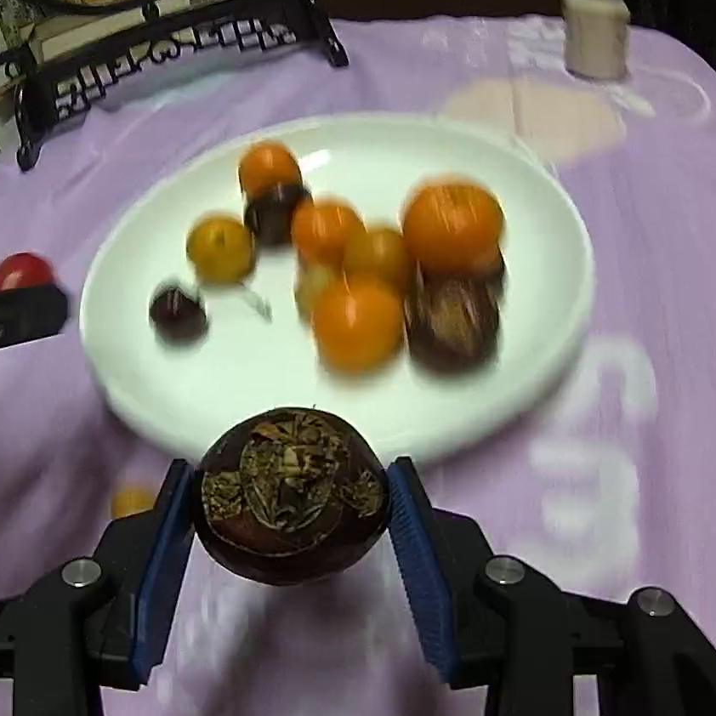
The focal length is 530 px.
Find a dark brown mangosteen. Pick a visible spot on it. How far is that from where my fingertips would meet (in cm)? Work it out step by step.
Where the fingertips would meet: pixel (300, 484), depth ≈ 12.9 cm
Dark brown mangosteen: pixel (291, 496), depth ≈ 10.2 cm
Forward = object depth - fingertip depth = 10.2 - 12.9 = -2.7 cm
Right of the fingertips ≈ -0.2 cm
Down from the fingertips ≈ -0.5 cm
Distance = √(forward² + right² + down²) = √((-2.7)² + (-0.2)² + (-0.5)²) = 2.8 cm
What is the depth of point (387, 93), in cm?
43.2
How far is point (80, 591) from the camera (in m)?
0.069
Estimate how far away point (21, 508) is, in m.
0.215
